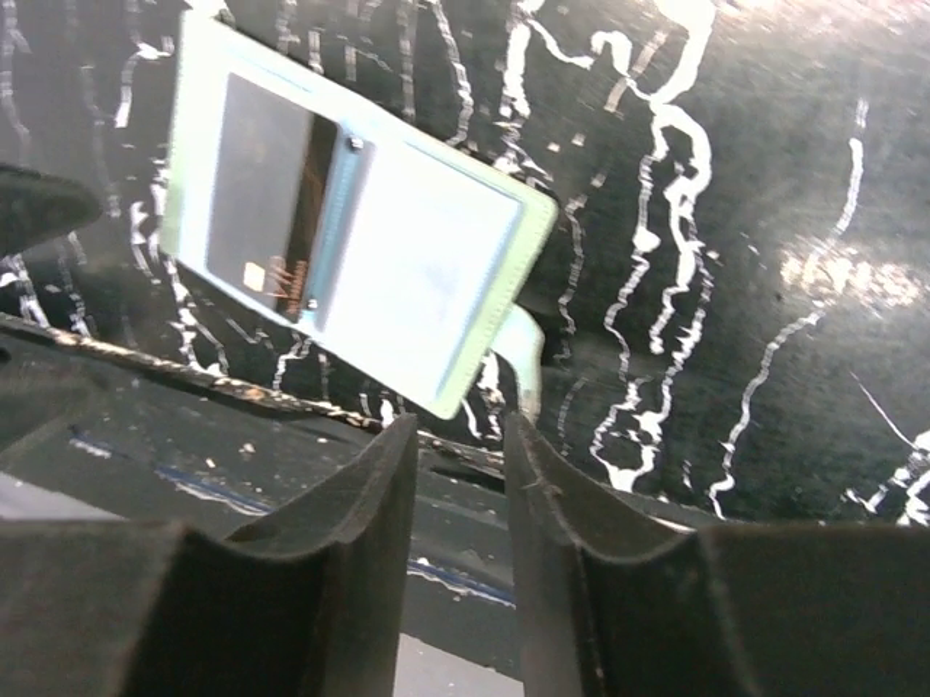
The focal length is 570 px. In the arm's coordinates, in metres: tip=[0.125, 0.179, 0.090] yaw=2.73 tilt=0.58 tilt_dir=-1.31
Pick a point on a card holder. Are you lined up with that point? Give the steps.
Card holder: pixel (422, 276)
Going straight down, the gripper lands at: (541, 328)
Gap right in the picture ≈ -0.043 m
Gap up in the picture ≈ 0.019 m
Picture right, in the arm's axes = (cos(yaw), sin(yaw)) = (cos(2.73), sin(2.73)) = (-0.916, 0.400)
Picture up, in the arm's axes = (-sin(yaw), cos(yaw)) = (-0.400, -0.916)
Move = gap right * picture right + gap up * picture up = -0.043 * (-0.916, 0.400) + 0.019 * (-0.400, -0.916) = (0.032, -0.035) m
Goal = tip + move = (0.125, 0.179) + (0.032, -0.035) = (0.157, 0.144) m
Length of the move = sqrt(0.032^2 + (-0.035)^2) = 0.047 m
Lined up (within 0.02 m)? 0.047 >= 0.02, so no
